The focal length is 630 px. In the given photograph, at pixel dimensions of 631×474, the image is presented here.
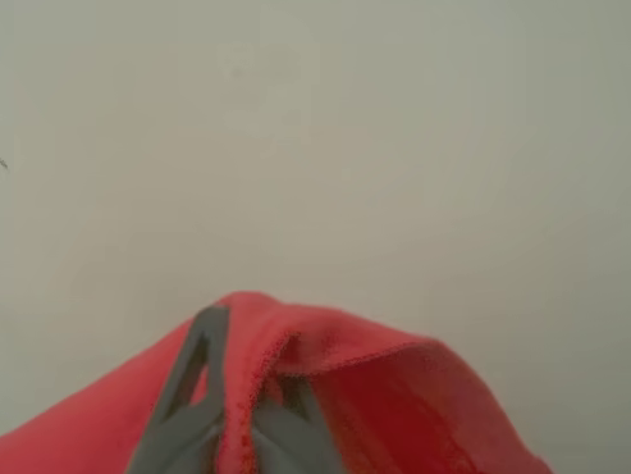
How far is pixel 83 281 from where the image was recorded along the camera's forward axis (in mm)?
363

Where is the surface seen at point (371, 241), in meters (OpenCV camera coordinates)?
(0.028, 0.002, 0.327)

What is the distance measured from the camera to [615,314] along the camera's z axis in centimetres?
33.4

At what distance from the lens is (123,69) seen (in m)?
0.294

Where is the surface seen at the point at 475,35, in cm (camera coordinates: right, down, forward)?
(6.6, -8.3, 27.1)

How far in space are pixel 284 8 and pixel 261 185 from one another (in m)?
0.086

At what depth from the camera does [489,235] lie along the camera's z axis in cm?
31.9

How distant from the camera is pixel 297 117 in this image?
29.7cm

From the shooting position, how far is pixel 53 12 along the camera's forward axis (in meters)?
0.283

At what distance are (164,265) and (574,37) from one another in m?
0.228

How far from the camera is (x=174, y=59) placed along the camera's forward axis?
0.289 meters

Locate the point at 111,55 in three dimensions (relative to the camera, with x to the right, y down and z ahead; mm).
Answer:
(-95, -85, 291)

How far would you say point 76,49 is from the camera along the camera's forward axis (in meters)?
0.291

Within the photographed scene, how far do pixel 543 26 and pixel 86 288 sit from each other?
0.275 meters

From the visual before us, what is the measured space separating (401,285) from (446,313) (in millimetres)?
30

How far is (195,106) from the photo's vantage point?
0.300m

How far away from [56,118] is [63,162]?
0.024 meters

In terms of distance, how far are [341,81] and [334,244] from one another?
0.280ft
